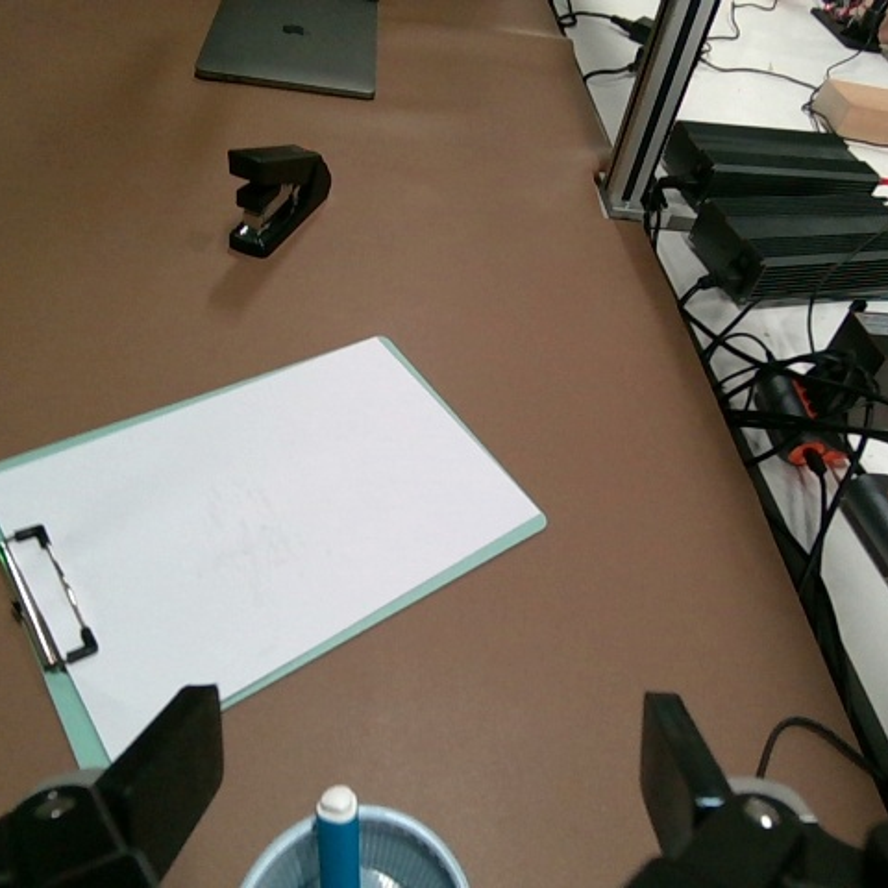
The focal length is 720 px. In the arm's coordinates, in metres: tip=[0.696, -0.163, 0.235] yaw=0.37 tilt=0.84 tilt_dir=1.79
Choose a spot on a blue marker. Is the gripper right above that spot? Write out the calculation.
Blue marker: at (339, 837)
Where the gripper would land: (389, 866)
Error right in the picture ≈ -0.021 m
Error up in the picture ≈ -0.001 m
Picture right, in the arm's axes = (cos(yaw), sin(yaw)) = (cos(0.37), sin(0.37)) = (0.932, 0.362)
Picture up, in the arm's axes = (-sin(yaw), cos(yaw)) = (-0.362, 0.932)
Move = error right × picture right + error up × picture up = -0.021 × (0.932, 0.362) + (-0.001) × (-0.362, 0.932) = (-0.019, -0.009) m
Goal = tip + move = (0.696, -0.163) + (-0.019, -0.009) = (0.677, -0.172) m
Distance to move = √((-0.019)² + (-0.009)²) = 0.021 m
Lined up (within 0.02 m)? 0.021 ≥ 0.02, so no
